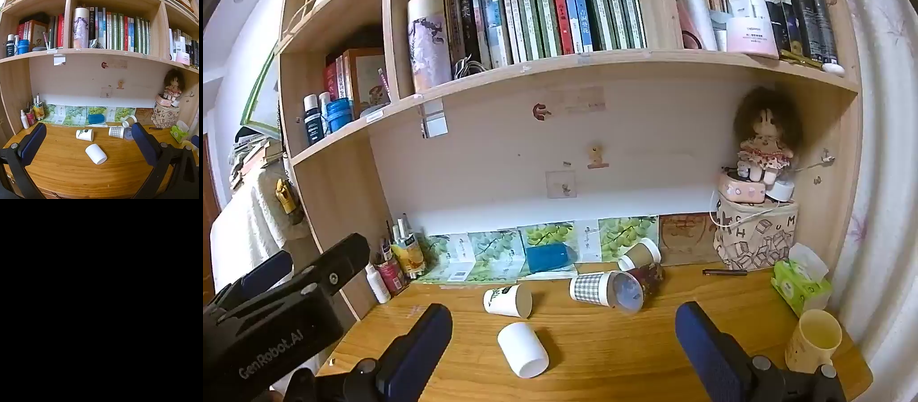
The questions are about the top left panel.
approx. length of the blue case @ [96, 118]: 4.5 inches
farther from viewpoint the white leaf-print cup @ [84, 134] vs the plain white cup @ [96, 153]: the white leaf-print cup
